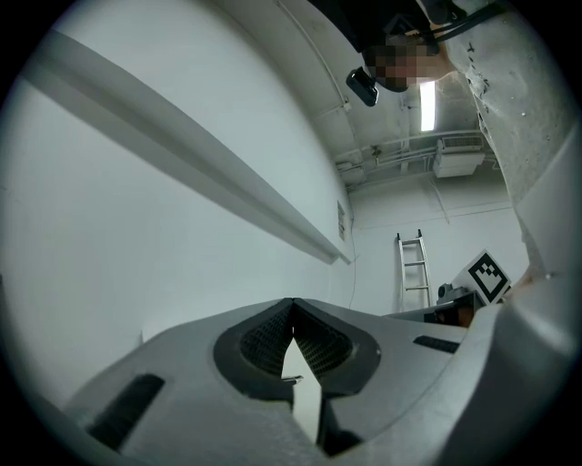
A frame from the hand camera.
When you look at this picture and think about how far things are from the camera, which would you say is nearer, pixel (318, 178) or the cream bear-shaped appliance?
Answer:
cream bear-shaped appliance not visible
Find the ladder and give the pixel.
Answer:
(414, 270)
